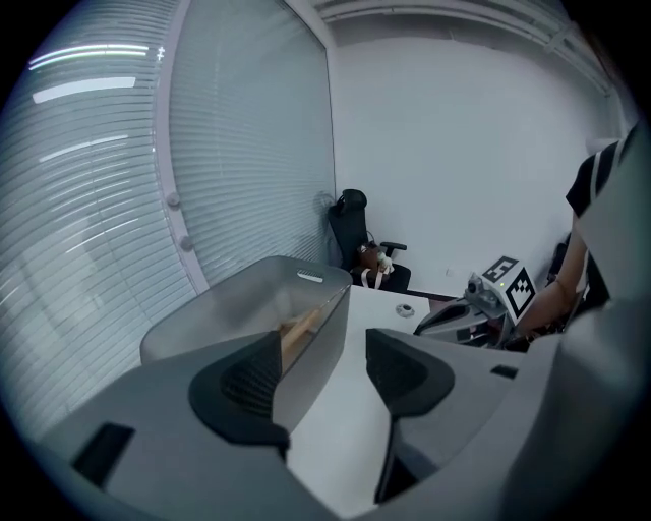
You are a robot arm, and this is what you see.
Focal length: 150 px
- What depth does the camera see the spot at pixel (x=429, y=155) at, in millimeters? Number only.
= 957
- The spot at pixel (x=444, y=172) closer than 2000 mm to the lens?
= yep
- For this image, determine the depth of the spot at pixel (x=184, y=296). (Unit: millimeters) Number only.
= 311
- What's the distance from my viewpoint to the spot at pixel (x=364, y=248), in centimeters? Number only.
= 128.4
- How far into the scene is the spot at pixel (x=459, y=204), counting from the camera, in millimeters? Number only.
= 1054
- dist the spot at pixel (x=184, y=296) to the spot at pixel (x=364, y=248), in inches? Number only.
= 47.8
